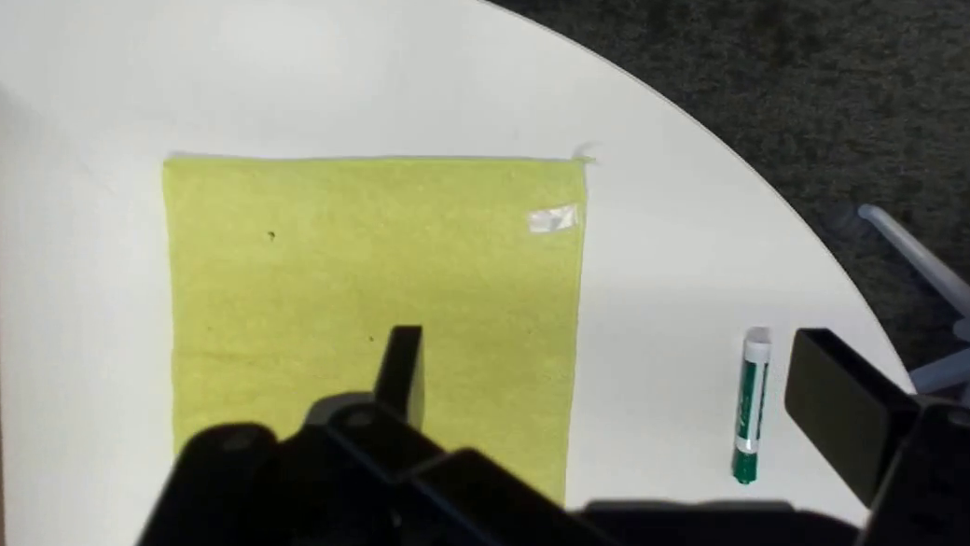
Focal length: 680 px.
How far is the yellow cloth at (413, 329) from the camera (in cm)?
53.4
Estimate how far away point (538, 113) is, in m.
0.509
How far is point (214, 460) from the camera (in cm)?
10.2
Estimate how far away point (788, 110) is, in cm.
130.8
